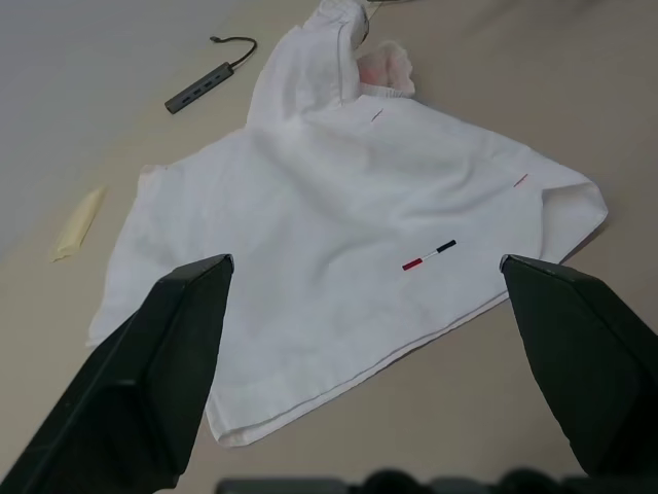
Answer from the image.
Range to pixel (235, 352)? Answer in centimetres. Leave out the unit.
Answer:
26.4
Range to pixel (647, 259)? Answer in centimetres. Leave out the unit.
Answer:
19.0
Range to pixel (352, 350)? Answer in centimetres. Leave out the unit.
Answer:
22.7
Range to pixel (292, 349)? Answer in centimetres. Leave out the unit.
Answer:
24.6
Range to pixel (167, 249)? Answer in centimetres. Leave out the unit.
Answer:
37.3
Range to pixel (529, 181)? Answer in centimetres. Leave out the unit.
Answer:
24.1
